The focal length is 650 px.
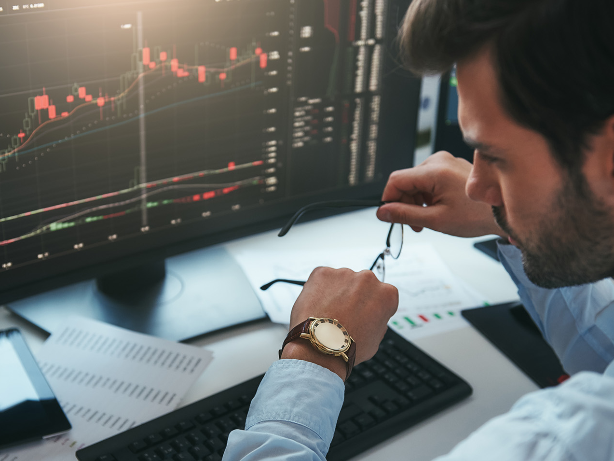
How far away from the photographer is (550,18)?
20.6 inches

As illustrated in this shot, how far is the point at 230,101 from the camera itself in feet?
2.96

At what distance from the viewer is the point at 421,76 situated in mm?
917

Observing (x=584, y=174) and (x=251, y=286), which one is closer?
(x=584, y=174)

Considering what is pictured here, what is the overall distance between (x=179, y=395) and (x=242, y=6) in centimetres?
51

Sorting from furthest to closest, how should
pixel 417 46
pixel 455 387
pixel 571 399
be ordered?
pixel 455 387 > pixel 417 46 > pixel 571 399

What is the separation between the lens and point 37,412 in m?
0.77

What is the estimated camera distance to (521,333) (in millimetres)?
1005

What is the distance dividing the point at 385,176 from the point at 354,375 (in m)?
0.41

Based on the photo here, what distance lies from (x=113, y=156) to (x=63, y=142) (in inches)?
2.7

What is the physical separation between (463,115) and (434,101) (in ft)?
2.91

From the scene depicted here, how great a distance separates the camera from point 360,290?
763 mm

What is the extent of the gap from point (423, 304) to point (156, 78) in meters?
0.56

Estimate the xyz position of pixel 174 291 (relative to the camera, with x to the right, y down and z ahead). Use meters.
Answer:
(-0.22, 0.10, 1.07)

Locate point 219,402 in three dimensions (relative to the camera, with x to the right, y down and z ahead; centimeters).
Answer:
(-11, 21, 79)

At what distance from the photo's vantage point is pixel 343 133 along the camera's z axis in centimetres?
105

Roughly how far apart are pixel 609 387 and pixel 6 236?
2.22 ft

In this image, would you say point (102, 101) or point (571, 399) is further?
point (102, 101)

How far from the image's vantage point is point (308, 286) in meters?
0.78

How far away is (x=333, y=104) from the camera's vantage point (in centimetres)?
101

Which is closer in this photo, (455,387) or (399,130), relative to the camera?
(455,387)

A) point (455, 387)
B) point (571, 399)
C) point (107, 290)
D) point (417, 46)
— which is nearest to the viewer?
point (571, 399)

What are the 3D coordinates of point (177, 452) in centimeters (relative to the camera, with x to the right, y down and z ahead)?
(-14, 24, 71)
